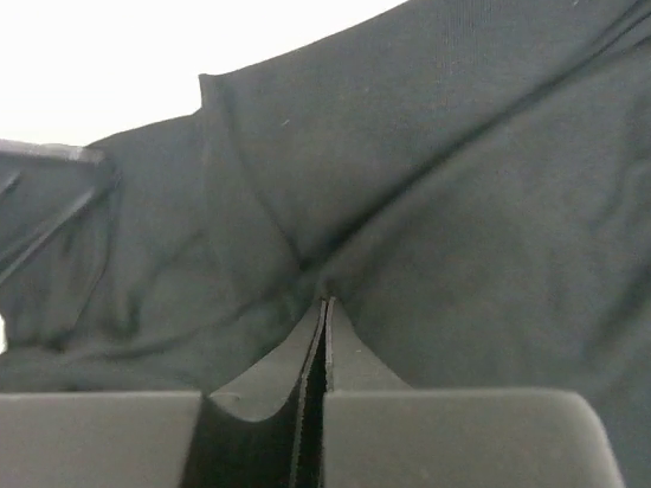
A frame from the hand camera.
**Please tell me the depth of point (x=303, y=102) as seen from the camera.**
I'd estimate 0.175 m.

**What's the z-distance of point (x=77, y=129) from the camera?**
Somewhere near 0.235 m.

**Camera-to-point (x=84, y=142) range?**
0.234 m, roughly.

